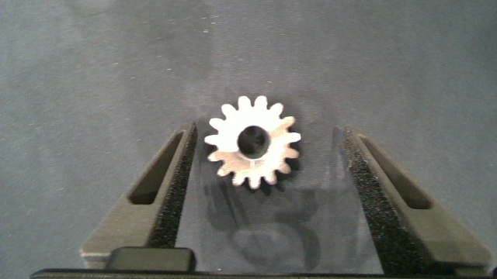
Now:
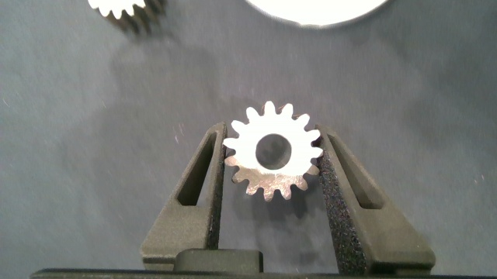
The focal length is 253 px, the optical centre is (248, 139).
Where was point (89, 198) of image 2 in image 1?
[89, 96]
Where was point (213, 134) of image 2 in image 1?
on the gripper
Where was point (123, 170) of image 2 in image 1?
[135, 65]
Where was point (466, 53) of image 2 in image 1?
out of view
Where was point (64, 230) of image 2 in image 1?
[54, 132]
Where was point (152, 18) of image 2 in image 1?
out of view
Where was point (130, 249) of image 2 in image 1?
[138, 162]
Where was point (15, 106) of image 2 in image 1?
out of view
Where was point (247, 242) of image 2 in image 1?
hidden
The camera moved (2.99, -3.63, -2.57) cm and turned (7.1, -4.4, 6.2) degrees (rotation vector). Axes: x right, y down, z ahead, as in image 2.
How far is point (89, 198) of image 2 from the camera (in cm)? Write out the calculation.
Match in image 1: (89, 96)
Lens distortion: small
Without the rotation = (89, 96) rotated by (-7.1, 4.4, -6.2) degrees = (114, 144)
Shift in y = 144 - 198 = -54 px
Pixels from centre = 144 - 139 = 5 px
Depth = (focal length * move down - pixels from centre * move ahead) / shift = (253 * (-3.63) - 5 * (-2.57)) / (-54) = (-918.39 - (-12.85)) / (-54) = -905.54 / (-54) = 16.8 cm
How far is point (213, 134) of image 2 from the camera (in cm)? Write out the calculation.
Match in image 1: it moves with the camera, so can't triangulate
Depth by eye ≈ 10.8 cm
